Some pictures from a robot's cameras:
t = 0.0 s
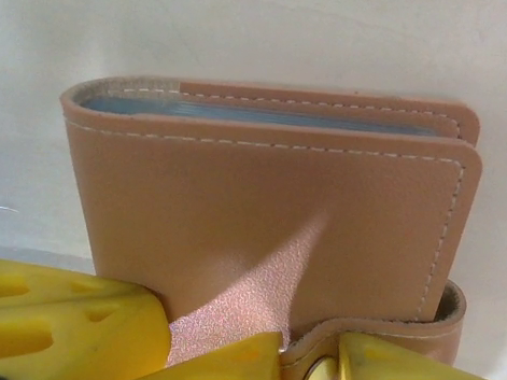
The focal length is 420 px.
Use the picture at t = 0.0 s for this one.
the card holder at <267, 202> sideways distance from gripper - left by 0.9cm
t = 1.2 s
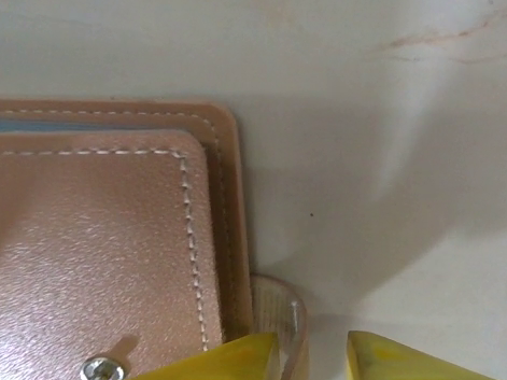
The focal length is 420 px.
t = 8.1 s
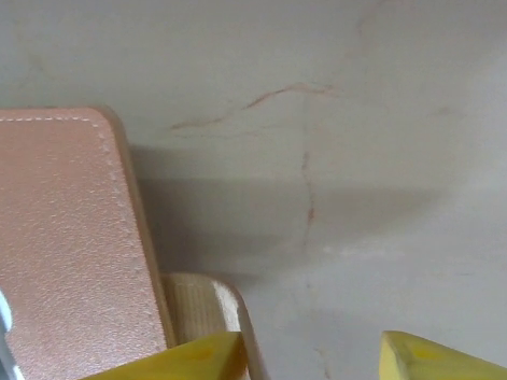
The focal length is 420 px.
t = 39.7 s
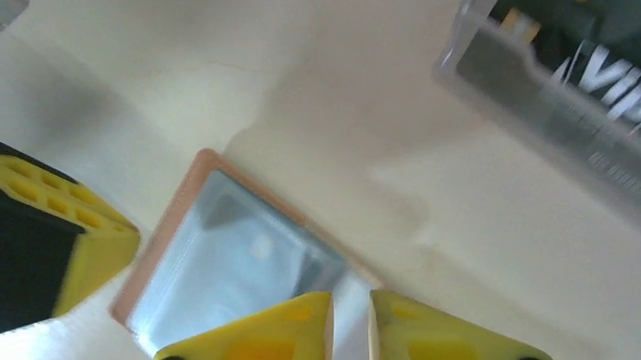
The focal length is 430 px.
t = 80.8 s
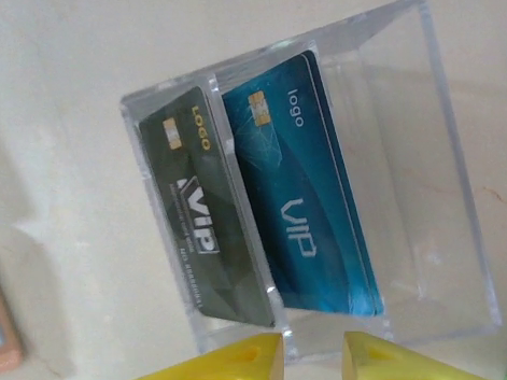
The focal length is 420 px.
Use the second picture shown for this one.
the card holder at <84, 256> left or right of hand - left
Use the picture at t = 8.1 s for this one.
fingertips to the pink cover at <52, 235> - left by 6.1cm; up by 2.1cm; forward by 1.5cm
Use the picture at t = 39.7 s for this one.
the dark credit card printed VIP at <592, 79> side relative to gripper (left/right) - right
